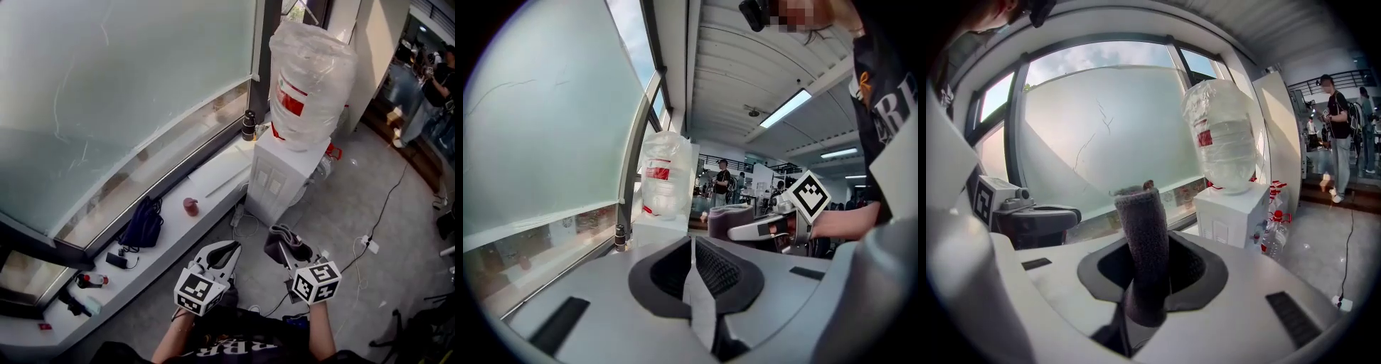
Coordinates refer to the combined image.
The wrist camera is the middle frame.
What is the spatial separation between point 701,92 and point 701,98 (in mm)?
181

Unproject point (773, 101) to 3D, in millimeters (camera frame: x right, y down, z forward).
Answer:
(1580, -1592, 1461)

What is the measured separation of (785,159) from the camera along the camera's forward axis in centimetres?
323.2

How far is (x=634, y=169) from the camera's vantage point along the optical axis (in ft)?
3.298

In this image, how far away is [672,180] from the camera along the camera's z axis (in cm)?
53.3

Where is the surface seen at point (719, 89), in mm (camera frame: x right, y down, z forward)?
(516, -1753, 1577)

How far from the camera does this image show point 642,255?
0.218ft

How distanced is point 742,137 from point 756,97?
5.754 feet

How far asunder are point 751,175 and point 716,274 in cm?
429.0

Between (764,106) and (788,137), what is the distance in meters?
1.504

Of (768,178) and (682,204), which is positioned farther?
(768,178)

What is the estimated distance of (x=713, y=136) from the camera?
3227mm

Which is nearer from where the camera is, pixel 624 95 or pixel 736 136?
pixel 624 95

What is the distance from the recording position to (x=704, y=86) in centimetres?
159.0

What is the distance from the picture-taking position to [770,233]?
15.0 centimetres

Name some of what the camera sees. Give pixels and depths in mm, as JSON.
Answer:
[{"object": "bottle", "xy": [664, 183], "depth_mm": 523}]

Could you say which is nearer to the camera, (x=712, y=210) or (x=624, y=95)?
(x=712, y=210)

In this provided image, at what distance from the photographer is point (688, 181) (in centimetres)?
60.5
